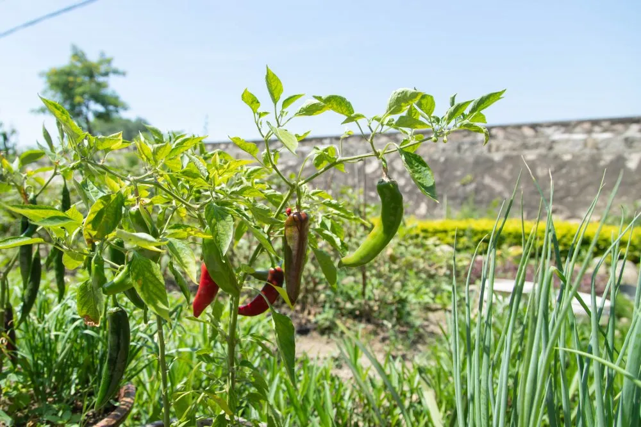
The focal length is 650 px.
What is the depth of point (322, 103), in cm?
64.9
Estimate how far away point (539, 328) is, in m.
0.661
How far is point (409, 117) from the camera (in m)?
0.639
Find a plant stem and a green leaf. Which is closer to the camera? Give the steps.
Plant stem: at (232, 355), depth ~ 78.3 cm
Green leaf: at (285, 342), depth ~ 70.5 cm
Depths: 70.5 < 78.3
Closer: green leaf
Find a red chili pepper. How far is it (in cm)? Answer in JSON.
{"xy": [204, 292], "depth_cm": 81.1}
